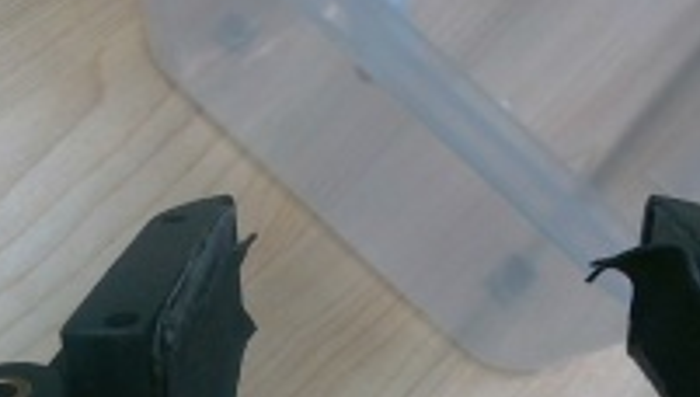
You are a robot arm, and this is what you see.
Operator: Please give distance of the point at <221, 116> from the point at <377, 255>. Use inches.
Robot: 2.4 inches
Operator: camera to the point at <113, 47> distance pls
Use inches.
Robot: 9.5 inches
Operator: Given the point at <266, 297> and the point at <646, 88>, return the one closer to the camera.
Robot: The point at <266, 297>
Operator: distance from the point at <322, 224> to the point at <266, 297>, in inches?
Robot: 1.1 inches
Operator: How far off is the point at <377, 255> from whoever took this picture, in inches?
Robot: 8.8 inches
Operator: Work out how far the point at <322, 224> is from the camera's viewpoint. Use inches.
Robot: 9.1 inches
Operator: I want to know how far the point at <287, 238> is from the camera. Use inches.
Robot: 9.0 inches
Operator: From where this photo was taken, how far away is the point at <221, 116>, in inches?
Robot: 9.0 inches
